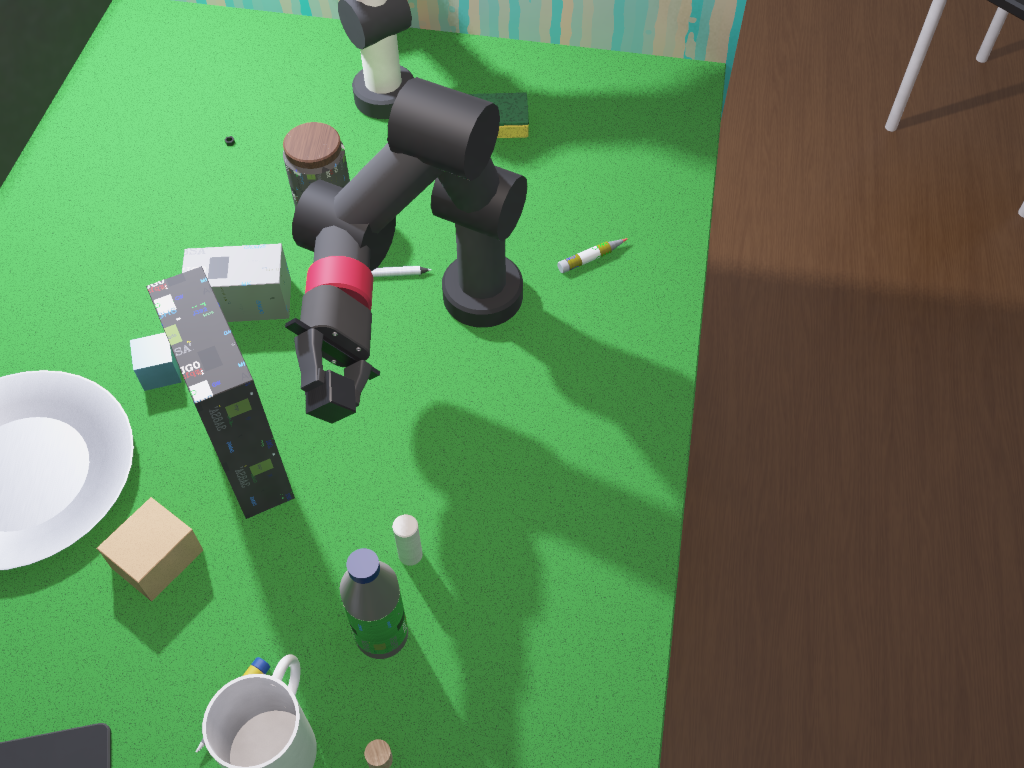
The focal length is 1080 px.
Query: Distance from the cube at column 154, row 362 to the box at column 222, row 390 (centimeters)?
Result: 30 centimeters
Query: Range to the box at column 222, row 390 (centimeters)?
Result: 103 centimeters
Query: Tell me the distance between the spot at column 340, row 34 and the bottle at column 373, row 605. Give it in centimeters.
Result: 102 centimeters
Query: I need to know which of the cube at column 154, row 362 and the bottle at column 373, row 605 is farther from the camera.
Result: the cube
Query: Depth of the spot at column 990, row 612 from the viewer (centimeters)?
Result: 196 centimeters
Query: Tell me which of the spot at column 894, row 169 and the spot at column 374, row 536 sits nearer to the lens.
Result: the spot at column 374, row 536
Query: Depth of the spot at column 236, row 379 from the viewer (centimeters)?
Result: 104 centimeters
